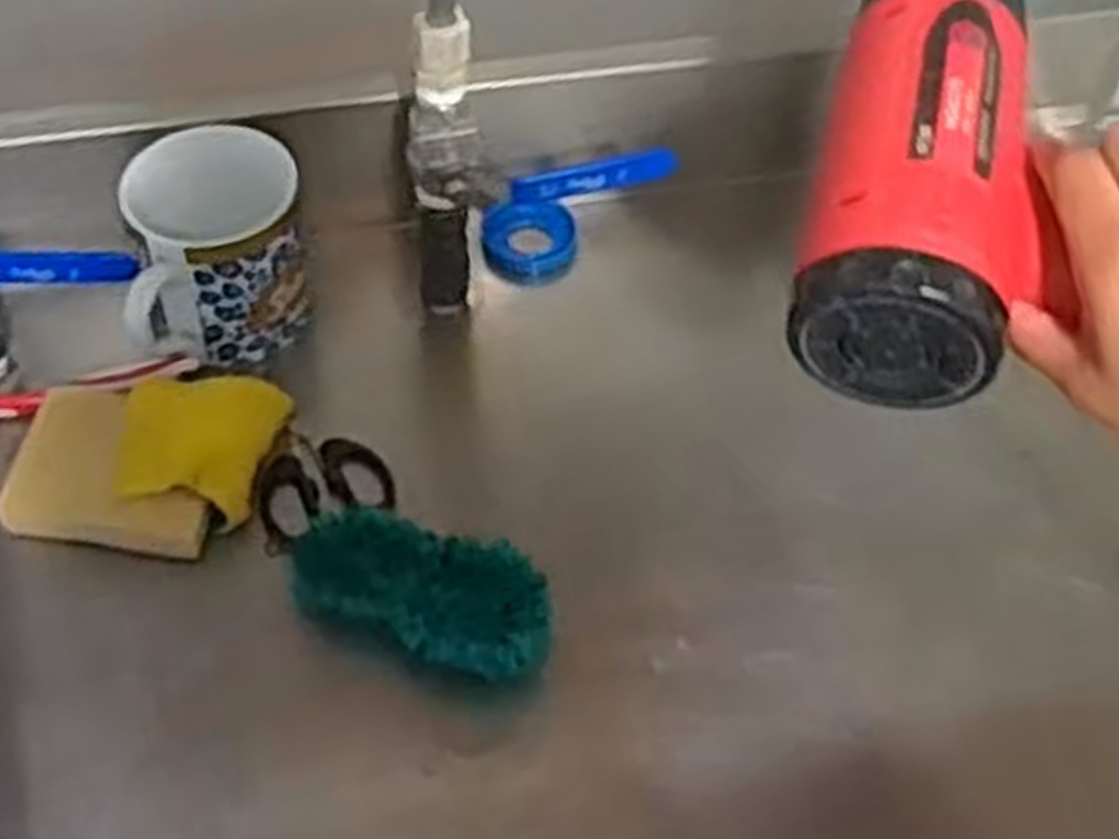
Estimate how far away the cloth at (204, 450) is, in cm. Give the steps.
Edges: (120, 435), (286, 434)
Actual size ≈ 8.2 cm
Size in the image = √((286 − 120)² + (435 − 434)²) = 166 px
Focal length ≈ 1420 px
Distance = focal length × actual size / size in the image = 1420 × 8.2 / 166 = 70.1 cm
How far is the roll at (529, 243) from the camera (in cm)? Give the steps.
Edges: (479, 243), (578, 243)
Actual size ≈ 5.8 cm
Size in the image = 578 − 479 = 99 px
Distance = focal length × actual size / size in the image = 1420 × 5.8 / 99 = 83.2 cm
